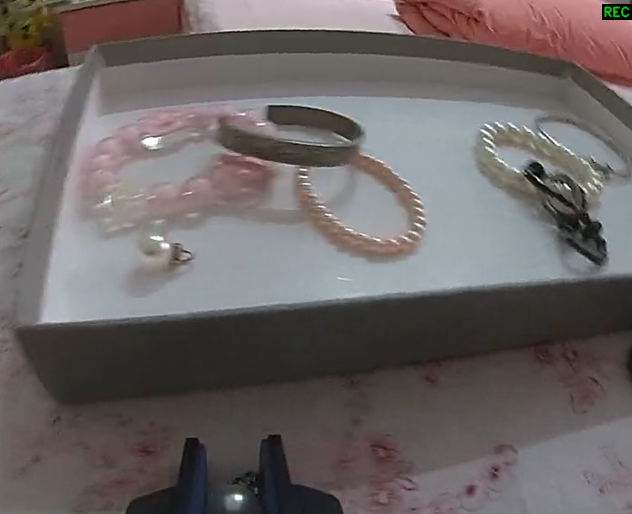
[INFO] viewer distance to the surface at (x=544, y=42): 1.06 meters.
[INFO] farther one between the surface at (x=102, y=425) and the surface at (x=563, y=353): The surface at (x=563, y=353).
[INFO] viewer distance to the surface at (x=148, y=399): 0.13 meters.
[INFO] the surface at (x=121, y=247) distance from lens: 0.17 meters.
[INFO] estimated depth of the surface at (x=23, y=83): 0.29 meters.
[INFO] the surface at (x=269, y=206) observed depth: 0.20 meters.
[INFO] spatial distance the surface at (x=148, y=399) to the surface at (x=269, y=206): 0.09 meters.
